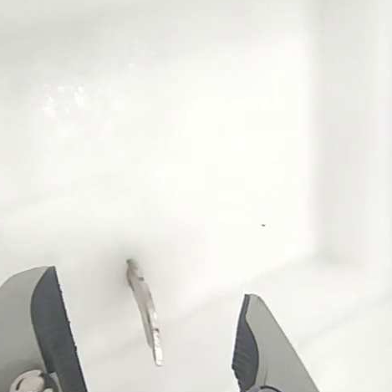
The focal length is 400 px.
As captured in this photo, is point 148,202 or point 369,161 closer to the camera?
point 148,202

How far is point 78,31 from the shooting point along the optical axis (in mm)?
146

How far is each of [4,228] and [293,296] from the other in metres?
0.17

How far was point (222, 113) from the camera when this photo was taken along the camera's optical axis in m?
0.17

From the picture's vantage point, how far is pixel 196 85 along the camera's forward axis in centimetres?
16.6

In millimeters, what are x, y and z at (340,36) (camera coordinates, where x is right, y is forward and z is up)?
(67, 214, 73)

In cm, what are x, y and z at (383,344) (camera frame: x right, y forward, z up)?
(14.6, 30.2, -11.2)

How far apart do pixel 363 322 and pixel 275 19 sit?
0.674ft

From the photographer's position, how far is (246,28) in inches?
6.95

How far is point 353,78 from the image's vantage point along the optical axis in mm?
226

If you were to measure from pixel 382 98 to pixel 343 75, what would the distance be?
3.5cm

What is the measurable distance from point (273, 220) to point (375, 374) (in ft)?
0.66

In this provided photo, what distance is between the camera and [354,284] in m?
0.27

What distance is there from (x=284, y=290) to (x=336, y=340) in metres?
0.08

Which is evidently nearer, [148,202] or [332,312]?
[148,202]

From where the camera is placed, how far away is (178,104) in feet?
0.53

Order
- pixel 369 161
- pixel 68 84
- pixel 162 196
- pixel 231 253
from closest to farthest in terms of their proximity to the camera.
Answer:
1. pixel 68 84
2. pixel 162 196
3. pixel 231 253
4. pixel 369 161

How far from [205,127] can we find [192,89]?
15 millimetres

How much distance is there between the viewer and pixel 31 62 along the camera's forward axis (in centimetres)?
13.7

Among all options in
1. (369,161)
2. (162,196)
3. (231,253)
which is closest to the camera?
(162,196)

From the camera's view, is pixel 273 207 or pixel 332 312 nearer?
pixel 273 207

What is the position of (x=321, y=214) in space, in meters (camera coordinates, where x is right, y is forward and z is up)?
(0.066, 0.222, -0.010)

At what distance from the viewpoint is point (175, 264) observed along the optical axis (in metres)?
0.17
